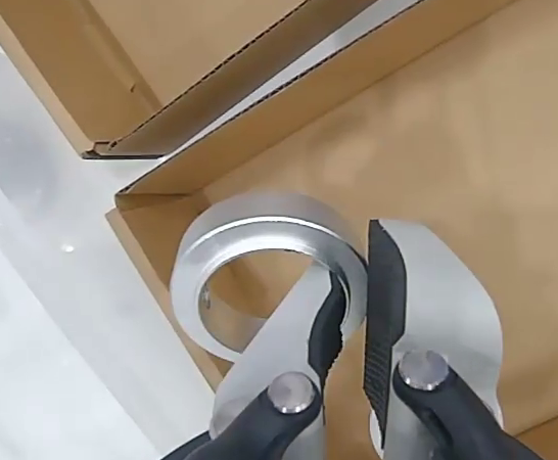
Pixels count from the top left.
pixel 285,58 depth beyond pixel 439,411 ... 14.9 centimetres
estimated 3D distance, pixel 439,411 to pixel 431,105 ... 18.1 centimetres
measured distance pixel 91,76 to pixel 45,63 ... 2.5 centimetres
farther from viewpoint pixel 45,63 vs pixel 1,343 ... pixel 1,343
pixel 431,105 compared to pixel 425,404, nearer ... pixel 425,404
